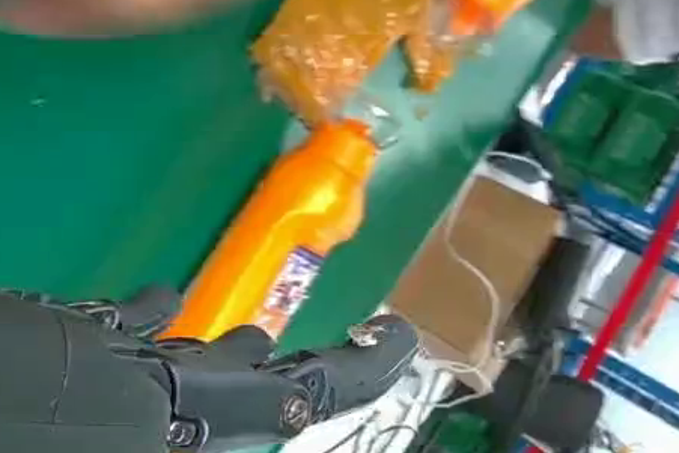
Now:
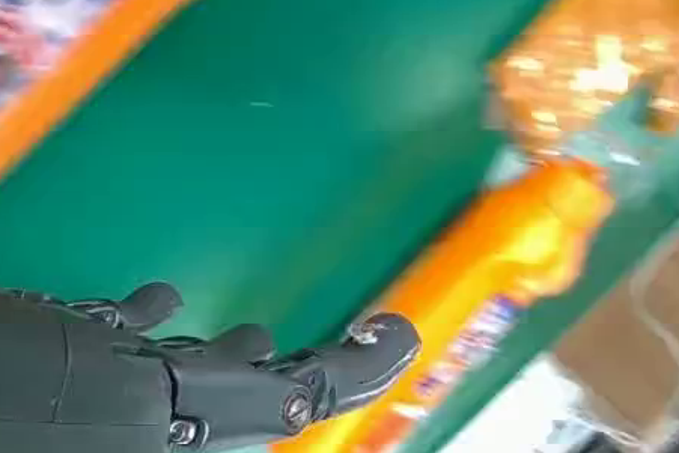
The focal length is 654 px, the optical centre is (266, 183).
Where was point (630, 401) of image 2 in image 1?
[454, 332]
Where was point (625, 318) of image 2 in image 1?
[443, 262]
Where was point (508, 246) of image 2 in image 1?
[300, 201]
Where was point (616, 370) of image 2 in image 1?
[441, 308]
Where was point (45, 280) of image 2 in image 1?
out of view
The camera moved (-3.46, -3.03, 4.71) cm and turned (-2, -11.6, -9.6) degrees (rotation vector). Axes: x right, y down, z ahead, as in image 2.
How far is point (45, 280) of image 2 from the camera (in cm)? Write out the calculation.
Same point in image 1: out of view, so can't triangulate
Depth by eye ~ 27.9 cm
